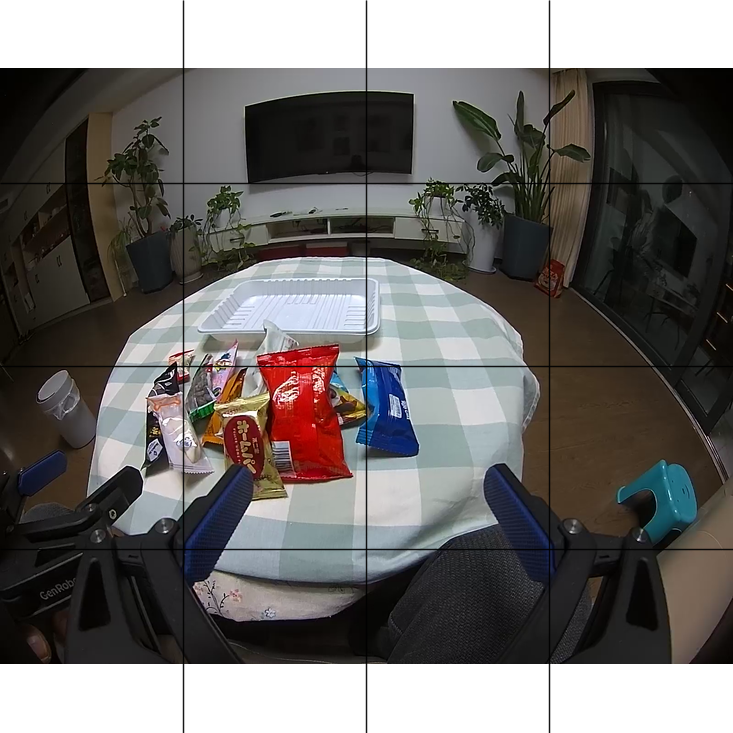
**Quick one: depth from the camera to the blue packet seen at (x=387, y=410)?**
The distance between the camera and the blue packet seen at (x=387, y=410) comes out to 0.243 meters.

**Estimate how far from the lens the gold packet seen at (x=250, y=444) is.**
The camera is separated from the gold packet seen at (x=250, y=444) by 0.203 meters.

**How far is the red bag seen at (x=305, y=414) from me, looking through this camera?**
The range from the camera to the red bag seen at (x=305, y=414) is 0.221 meters.

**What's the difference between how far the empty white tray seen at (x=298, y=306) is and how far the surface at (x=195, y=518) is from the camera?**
Behind the surface at (x=195, y=518), at a greater camera distance, sits the empty white tray seen at (x=298, y=306), by 0.396 meters.

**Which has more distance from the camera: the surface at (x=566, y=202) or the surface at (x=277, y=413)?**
Checking the surface at (x=277, y=413) against the surface at (x=566, y=202), the farther from the camera turns out to be the surface at (x=566, y=202).

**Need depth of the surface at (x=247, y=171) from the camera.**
The distance between the camera and the surface at (x=247, y=171) comes out to 1.657 meters.

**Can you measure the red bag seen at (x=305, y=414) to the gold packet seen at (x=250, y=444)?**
The gold packet seen at (x=250, y=444) lies at a distance from the red bag seen at (x=305, y=414) of about 0.051 meters.

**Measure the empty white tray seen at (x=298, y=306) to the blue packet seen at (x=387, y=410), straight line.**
Measured point to point, the empty white tray seen at (x=298, y=306) and the blue packet seen at (x=387, y=410) are 0.305 meters apart.

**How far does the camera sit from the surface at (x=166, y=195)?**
In camera coordinates, the surface at (x=166, y=195) has a depth of 1.583 meters.

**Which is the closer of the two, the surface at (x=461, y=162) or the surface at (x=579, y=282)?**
In the depth comparison of the surface at (x=461, y=162) and the surface at (x=579, y=282), the closer one is the surface at (x=461, y=162).

